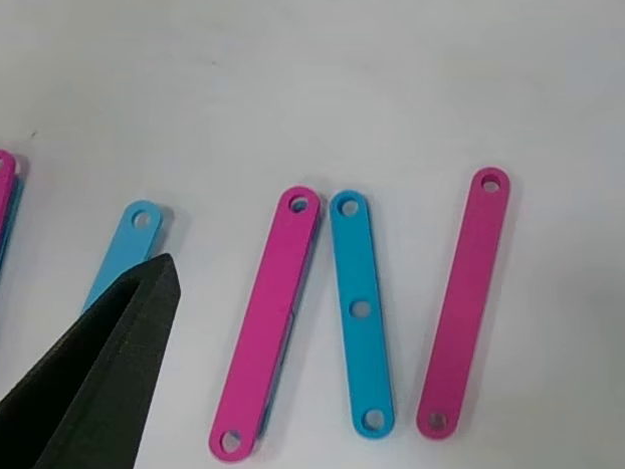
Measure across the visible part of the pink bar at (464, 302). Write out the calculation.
Physical size ≈ 12.7 cm
Endpoints: (433, 437), (496, 169)
Apparent size = √((496 − 433)² + (437 − 169)²) = 275 px
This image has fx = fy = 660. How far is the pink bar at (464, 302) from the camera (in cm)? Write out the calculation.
Depth = focal length × physical size ÷ apparent size = 660 × 12.7 ÷ 275 = 30.5 cm
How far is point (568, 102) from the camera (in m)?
0.318
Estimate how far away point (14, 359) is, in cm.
31.7
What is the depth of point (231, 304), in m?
0.309
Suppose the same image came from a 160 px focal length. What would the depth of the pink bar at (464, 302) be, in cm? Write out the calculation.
Depth = focal length × physical size ÷ apparent size = 160 × 12.7 ÷ 275 = 7.4 cm
